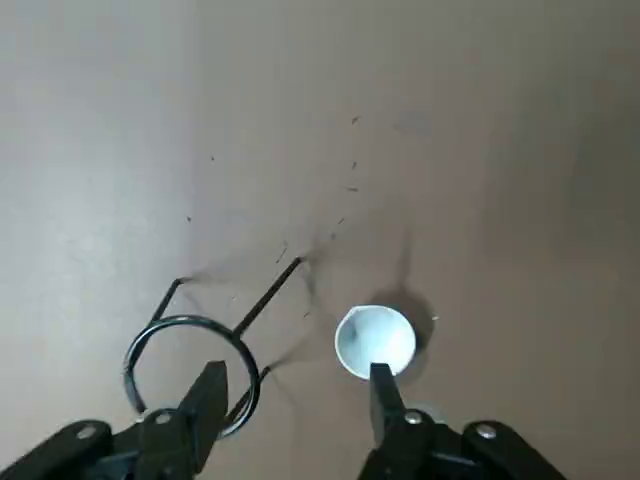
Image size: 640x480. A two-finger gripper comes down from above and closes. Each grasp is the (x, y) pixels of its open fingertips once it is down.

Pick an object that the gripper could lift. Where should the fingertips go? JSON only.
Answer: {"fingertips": [[324, 337], [423, 325]]}

